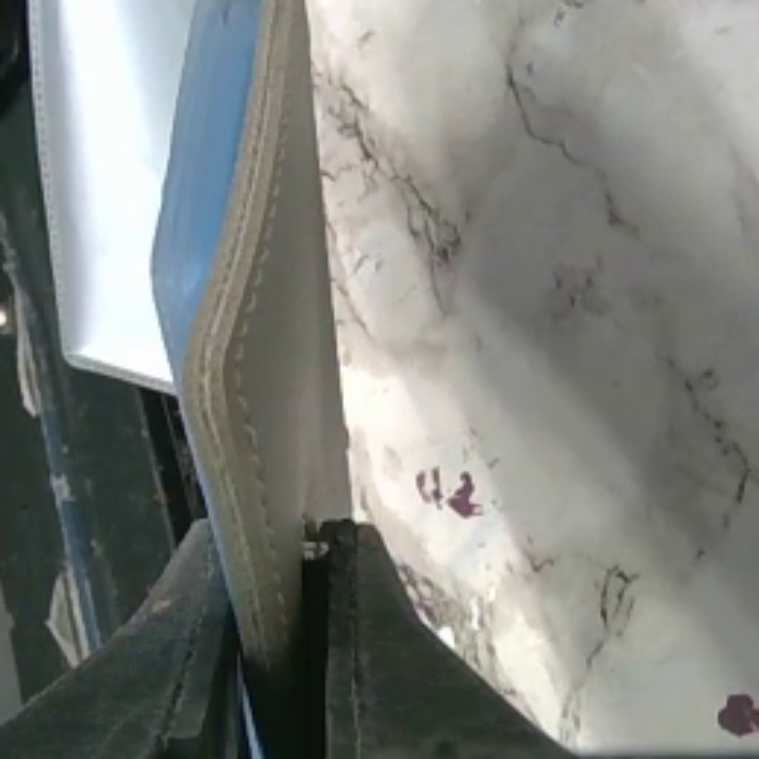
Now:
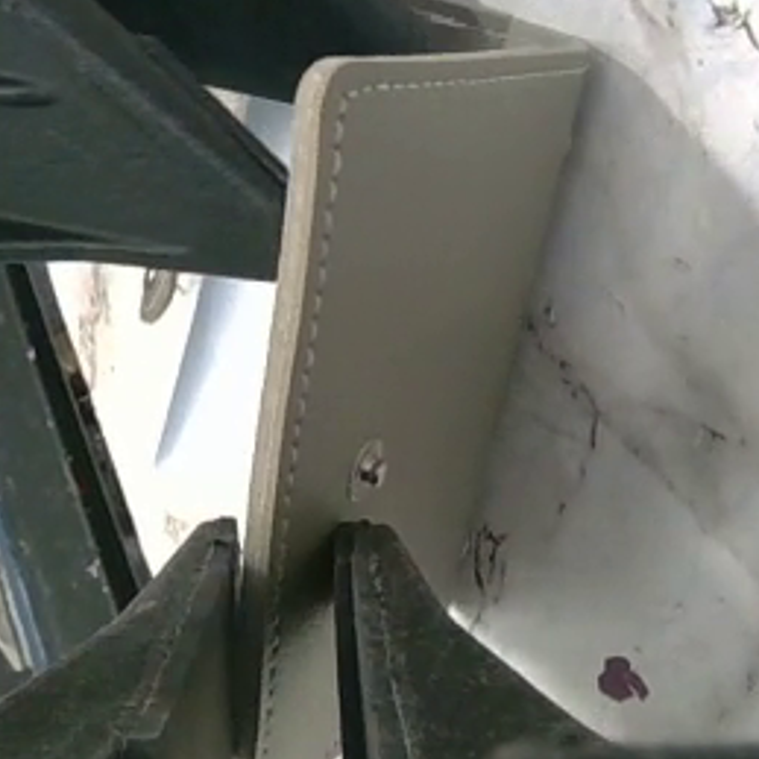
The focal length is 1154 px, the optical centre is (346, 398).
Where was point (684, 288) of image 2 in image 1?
out of view
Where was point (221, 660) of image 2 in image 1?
on the gripper
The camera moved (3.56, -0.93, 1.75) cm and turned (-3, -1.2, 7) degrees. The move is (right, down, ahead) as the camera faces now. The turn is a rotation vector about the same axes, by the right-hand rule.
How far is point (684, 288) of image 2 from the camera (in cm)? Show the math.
In image 1: out of view, so can't triangulate
Depth by eye ≈ 17.0 cm
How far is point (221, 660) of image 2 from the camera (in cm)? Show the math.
In image 1: it moves with the camera, so can't triangulate
Depth by eye ≈ 10.4 cm
